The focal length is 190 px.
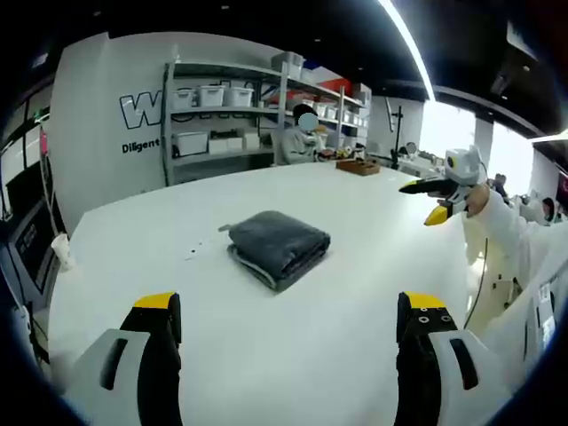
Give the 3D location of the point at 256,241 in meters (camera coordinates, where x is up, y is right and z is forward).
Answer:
(-0.058, -0.062, 0.372)

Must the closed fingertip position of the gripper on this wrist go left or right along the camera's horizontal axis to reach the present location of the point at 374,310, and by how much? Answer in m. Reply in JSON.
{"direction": "right", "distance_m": 0.163}

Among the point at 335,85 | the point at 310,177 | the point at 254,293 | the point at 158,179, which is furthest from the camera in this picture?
the point at 335,85

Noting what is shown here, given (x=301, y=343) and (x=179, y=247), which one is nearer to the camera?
(x=301, y=343)

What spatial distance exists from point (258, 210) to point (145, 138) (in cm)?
222.5

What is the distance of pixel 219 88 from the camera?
1607 millimetres

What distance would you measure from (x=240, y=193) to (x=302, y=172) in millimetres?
526

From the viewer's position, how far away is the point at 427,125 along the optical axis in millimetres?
4081

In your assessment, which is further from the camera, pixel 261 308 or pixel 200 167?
pixel 200 167

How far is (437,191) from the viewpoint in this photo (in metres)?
0.305

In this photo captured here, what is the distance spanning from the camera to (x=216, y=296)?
0.988 feet

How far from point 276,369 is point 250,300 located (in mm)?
137

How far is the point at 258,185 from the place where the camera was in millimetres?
877

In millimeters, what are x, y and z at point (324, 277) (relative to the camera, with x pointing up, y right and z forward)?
(-133, 76, 368)

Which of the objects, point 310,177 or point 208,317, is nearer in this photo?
point 208,317

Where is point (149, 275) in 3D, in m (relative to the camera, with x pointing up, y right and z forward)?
(-0.136, -0.300, 0.311)

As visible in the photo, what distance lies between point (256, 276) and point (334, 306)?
162mm

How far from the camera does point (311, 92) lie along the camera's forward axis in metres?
3.195

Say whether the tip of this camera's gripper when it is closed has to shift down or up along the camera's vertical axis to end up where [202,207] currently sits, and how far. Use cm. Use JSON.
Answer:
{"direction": "up", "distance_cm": 7.1}

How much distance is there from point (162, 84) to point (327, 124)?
3.326 metres

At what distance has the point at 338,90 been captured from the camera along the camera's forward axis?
12.759ft

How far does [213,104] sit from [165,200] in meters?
1.534

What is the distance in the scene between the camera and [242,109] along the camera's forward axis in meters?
1.940

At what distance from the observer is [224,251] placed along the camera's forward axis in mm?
423

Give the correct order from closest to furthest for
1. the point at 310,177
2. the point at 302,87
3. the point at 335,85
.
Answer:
1. the point at 310,177
2. the point at 302,87
3. the point at 335,85

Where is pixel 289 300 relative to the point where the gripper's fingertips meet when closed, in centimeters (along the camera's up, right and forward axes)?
(-10.6, 0.6, 18.7)

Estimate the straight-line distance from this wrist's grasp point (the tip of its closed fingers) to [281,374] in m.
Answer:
0.177
